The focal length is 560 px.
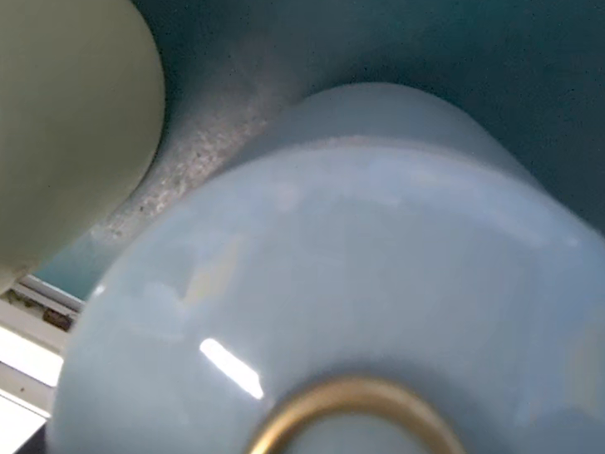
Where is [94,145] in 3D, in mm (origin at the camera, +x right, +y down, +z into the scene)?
(-46, -18, 126)

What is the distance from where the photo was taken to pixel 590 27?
15.4 centimetres

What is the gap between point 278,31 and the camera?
0.16m

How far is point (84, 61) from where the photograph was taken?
12.0 centimetres

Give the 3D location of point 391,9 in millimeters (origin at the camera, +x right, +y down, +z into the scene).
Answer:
(26, -60, 157)

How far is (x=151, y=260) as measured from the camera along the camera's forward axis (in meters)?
0.07

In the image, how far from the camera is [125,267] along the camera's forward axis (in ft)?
0.23

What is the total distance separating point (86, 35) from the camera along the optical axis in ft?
0.41

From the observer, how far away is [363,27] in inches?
6.27

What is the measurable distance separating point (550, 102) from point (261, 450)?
0.14m

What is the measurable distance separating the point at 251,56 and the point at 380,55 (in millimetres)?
39

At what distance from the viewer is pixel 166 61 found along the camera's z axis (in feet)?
0.55

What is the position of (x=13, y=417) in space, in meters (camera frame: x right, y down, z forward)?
(-0.088, 0.052, 0.194)

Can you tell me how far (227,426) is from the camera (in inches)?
2.62

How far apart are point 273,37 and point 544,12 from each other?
0.08 m
